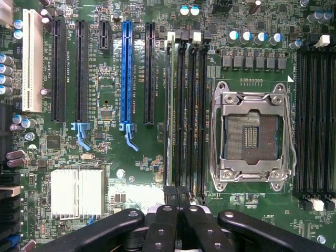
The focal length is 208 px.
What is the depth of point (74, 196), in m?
0.180
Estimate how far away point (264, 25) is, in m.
0.194
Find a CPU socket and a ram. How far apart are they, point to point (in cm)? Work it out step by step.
CPU socket: at (251, 137), depth ≈ 19.3 cm
Ram: at (169, 115), depth ≈ 18.8 cm
Gap in the image plane ≈ 7.9 cm
Depth gap = 19.3 - 18.8 = 0.5 cm
Distance = √(gap in the image plane² + depth gap²) = √(7.9² + 0.5²) = 7.9 cm
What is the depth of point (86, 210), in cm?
18.2
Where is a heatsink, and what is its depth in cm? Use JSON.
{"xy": [77, 192], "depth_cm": 18.0}
